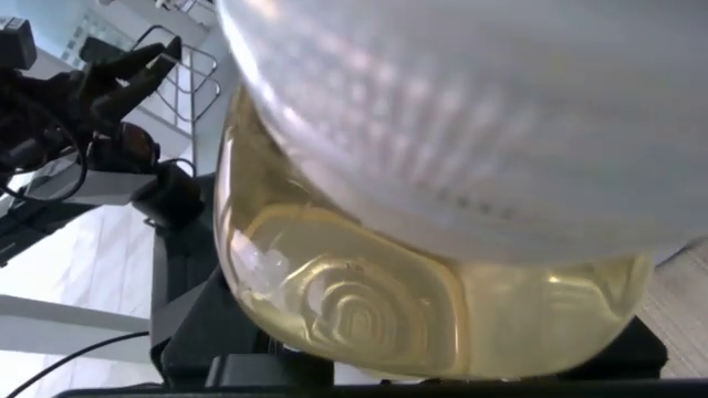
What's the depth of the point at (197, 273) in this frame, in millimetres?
Estimated at 557 mm.
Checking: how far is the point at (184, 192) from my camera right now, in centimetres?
The point at (184, 192) sits about 62.6 cm away.
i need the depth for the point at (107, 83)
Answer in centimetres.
It's 47.4 cm away.
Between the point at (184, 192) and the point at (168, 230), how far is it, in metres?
I get 0.080 m.
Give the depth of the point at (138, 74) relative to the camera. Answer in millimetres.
I'd say 498 mm.
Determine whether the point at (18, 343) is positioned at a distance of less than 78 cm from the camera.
nope
